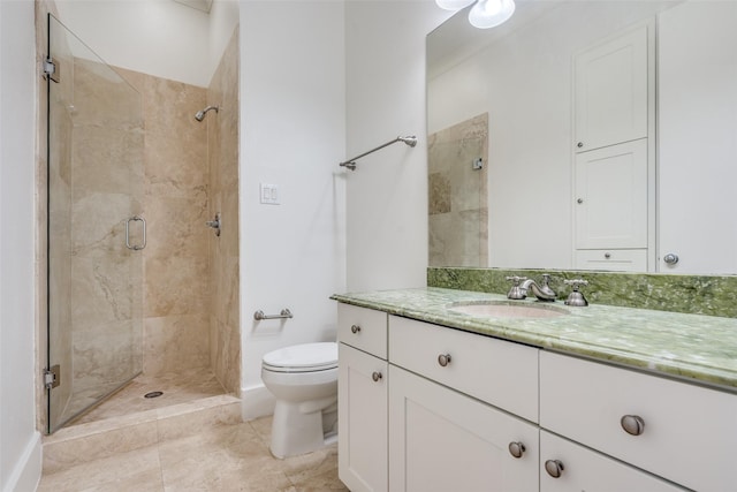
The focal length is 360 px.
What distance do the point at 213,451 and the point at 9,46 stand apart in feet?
5.83

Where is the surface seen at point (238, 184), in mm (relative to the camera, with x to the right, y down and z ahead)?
(-715, -337, 1985)

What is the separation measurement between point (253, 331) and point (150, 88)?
1.93m

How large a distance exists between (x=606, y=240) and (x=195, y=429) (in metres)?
2.00

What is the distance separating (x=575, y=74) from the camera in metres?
1.17

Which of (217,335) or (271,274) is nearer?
(271,274)

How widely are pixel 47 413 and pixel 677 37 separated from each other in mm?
2653

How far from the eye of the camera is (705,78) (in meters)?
0.90

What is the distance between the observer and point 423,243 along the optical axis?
5.82 feet

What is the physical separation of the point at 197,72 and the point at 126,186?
1051 millimetres

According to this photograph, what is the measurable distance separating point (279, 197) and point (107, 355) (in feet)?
4.80

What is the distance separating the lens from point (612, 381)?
1.88 ft

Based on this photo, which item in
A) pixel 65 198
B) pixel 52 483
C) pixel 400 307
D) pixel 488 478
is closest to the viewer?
pixel 488 478

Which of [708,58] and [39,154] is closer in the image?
[708,58]

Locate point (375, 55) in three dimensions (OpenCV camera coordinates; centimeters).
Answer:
(4, -110, 209)

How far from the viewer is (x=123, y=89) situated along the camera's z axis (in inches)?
91.2

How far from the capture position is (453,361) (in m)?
0.87

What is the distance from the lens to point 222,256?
2330 millimetres

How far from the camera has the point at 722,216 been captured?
87 cm

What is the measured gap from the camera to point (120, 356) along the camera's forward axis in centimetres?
232

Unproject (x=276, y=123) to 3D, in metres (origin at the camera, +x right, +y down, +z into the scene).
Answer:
(-0.54, -0.72, 2.12)

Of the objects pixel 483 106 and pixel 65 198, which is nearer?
pixel 483 106

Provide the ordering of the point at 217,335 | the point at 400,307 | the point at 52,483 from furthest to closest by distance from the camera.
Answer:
the point at 217,335 → the point at 52,483 → the point at 400,307
